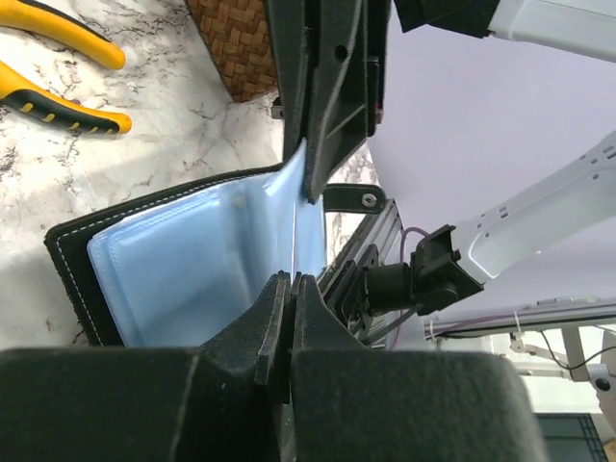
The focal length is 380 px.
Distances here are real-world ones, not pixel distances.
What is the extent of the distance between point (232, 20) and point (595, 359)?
922 mm

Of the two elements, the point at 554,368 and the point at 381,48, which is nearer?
the point at 381,48

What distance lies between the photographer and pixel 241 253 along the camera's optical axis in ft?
0.580

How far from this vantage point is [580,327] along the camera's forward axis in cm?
75.2

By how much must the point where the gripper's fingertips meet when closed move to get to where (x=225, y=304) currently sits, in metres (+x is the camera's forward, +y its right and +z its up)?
(0.026, -0.033, -0.013)

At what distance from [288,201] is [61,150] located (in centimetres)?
11.4

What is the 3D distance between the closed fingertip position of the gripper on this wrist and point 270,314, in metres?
0.050

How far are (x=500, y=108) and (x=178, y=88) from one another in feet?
1.899

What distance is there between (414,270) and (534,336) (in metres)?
1.055

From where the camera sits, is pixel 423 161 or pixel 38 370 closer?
pixel 38 370

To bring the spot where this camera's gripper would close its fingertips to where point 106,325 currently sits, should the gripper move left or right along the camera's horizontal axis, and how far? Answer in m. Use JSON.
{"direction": "left", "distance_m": 0.065}

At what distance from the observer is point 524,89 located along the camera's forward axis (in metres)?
0.625

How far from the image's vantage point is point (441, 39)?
63.9 centimetres

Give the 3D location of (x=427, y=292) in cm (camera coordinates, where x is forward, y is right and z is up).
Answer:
(44.5, 13.8, -6.7)

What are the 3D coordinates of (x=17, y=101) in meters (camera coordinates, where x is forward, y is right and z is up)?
(0.161, -0.127, 0.058)

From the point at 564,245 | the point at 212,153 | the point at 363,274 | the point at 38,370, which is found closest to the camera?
the point at 38,370

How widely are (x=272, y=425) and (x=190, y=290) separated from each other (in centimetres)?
10.2

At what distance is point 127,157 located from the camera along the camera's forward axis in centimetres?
21.9

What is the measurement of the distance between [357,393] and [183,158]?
25.6 cm

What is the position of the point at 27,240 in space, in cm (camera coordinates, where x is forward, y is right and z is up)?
(16.2, -12.4, -0.2)

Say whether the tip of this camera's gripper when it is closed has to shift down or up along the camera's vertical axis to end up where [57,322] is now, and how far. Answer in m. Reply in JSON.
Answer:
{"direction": "down", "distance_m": 0.020}

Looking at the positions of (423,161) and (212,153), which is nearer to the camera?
(212,153)

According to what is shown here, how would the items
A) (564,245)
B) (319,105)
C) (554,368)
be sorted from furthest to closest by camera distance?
(554,368) > (564,245) > (319,105)

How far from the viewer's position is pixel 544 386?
238.2 cm

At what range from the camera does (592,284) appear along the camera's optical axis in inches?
27.55

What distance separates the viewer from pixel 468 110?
66.7 cm

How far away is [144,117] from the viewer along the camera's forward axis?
236mm
